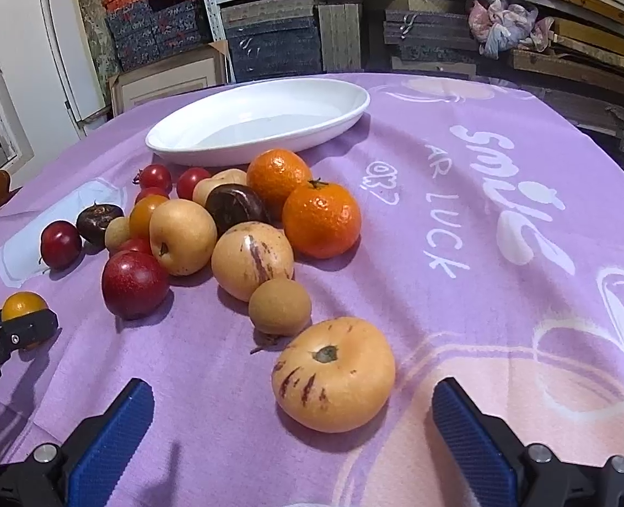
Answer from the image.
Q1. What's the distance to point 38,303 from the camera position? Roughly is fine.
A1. 17 cm or so.

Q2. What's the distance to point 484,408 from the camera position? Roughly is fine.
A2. 12 cm or so.

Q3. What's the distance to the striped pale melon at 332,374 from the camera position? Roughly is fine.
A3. 11 cm or so.

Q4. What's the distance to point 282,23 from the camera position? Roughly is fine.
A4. 118 cm or so.

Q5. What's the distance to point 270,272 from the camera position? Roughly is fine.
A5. 17 cm or so.

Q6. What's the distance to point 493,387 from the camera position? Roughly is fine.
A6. 13 cm or so.

